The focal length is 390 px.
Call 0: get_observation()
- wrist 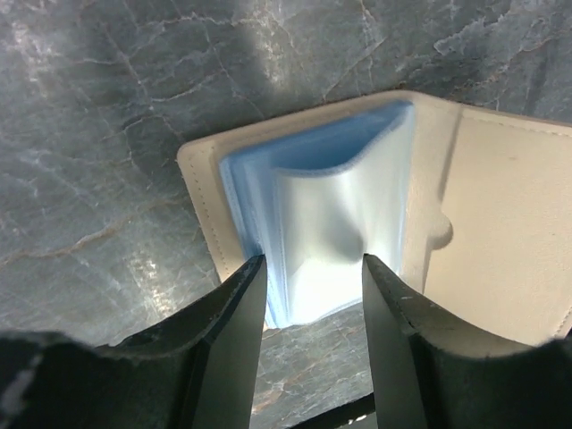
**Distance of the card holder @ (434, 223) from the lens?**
0.164 meters.

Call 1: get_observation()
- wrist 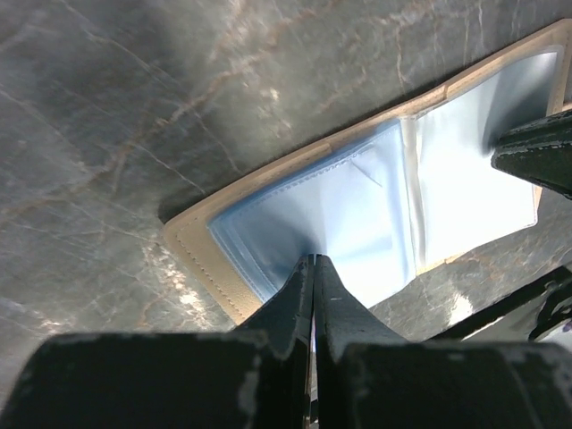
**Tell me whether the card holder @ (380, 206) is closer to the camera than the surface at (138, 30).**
Nope.

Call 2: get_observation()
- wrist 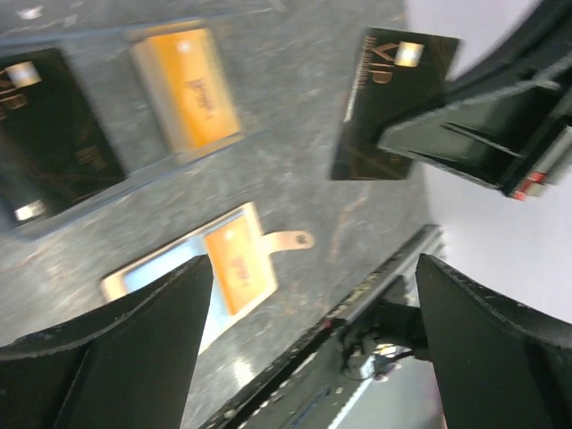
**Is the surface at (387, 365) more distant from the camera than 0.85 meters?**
Nope.

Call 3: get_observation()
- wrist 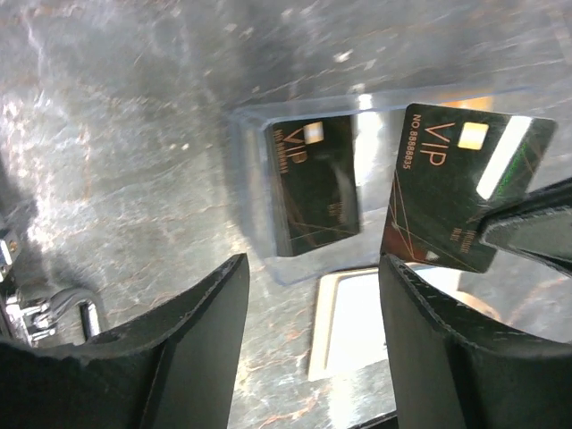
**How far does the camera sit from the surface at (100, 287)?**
0.247 meters.

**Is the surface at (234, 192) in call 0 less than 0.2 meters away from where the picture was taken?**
Yep.

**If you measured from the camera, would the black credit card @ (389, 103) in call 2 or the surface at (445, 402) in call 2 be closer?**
The surface at (445, 402) in call 2.

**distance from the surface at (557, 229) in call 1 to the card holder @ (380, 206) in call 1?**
0.168 meters.

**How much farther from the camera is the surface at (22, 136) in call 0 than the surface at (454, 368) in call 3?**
0.044 meters.

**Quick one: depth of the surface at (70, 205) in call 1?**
0.107 meters.

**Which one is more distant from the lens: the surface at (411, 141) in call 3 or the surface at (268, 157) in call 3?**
The surface at (268, 157) in call 3.

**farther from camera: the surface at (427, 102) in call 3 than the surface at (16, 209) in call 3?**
Yep.

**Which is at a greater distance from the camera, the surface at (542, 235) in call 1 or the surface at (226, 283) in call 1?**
The surface at (542, 235) in call 1.

